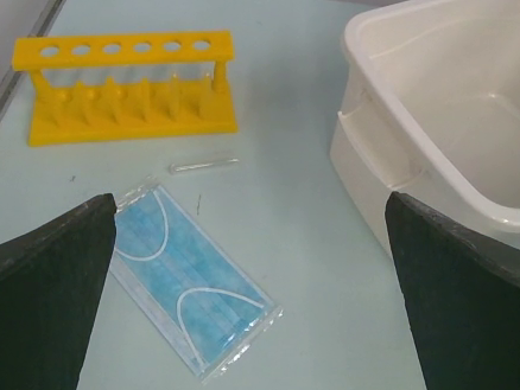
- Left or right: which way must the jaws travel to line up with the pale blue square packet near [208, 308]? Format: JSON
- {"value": "left"}
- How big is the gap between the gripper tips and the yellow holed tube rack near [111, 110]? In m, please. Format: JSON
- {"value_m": 0.429}
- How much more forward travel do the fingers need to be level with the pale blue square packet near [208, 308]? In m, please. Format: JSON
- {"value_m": 0.081}
